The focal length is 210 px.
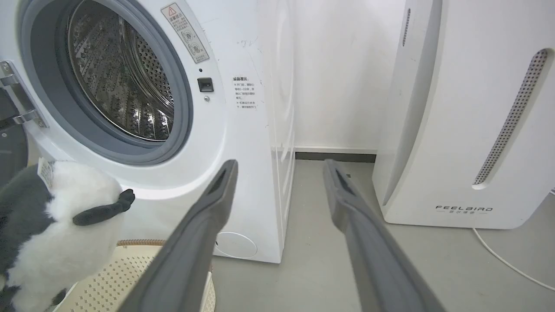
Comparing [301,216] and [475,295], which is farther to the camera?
[301,216]

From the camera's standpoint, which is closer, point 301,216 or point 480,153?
point 480,153

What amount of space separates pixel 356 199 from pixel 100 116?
2.067ft

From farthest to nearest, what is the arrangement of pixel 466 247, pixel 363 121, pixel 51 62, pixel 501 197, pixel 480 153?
pixel 363 121, pixel 466 247, pixel 501 197, pixel 480 153, pixel 51 62

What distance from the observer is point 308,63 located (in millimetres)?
750

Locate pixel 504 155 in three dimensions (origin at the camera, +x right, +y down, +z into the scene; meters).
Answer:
(0.504, 0.003, 0.446)

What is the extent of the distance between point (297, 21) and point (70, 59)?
0.614 meters

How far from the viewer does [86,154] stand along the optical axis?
0.469 metres

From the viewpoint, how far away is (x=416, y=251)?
57.5 centimetres

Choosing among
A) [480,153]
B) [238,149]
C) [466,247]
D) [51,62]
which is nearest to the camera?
[238,149]

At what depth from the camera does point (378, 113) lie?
2.612ft

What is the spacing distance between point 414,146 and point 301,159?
0.557m

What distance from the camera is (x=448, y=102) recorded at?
0.407 metres

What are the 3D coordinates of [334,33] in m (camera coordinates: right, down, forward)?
(0.192, -0.393, 0.684)

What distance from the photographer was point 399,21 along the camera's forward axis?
24.86 inches

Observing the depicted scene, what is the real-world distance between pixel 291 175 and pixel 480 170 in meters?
0.508

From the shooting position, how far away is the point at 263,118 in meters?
0.324

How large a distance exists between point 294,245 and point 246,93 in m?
0.482

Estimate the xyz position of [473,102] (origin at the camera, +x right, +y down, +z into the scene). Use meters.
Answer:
(0.382, -0.100, 0.396)

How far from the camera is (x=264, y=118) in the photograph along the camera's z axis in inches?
12.78

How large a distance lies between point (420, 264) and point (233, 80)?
63.7cm

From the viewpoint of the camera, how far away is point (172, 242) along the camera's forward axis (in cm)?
6.8

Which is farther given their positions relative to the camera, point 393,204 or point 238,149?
point 393,204
